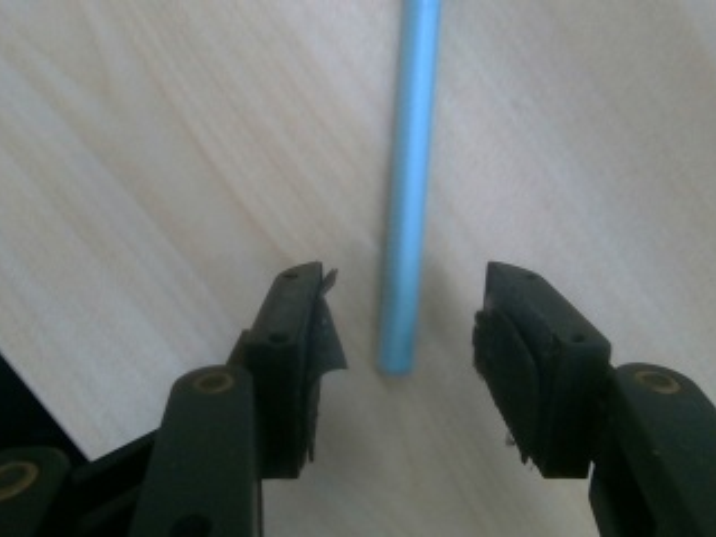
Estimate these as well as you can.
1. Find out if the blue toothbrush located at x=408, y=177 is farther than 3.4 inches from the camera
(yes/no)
Yes.
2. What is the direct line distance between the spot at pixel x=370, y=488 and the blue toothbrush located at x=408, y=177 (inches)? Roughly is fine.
3 inches.
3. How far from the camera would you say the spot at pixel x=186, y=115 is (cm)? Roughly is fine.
13 centimetres.
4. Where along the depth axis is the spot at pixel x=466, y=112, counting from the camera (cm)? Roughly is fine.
13 centimetres.
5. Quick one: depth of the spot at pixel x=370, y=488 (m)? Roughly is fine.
0.14 metres.
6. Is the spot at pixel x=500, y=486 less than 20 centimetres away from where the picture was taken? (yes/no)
Yes.
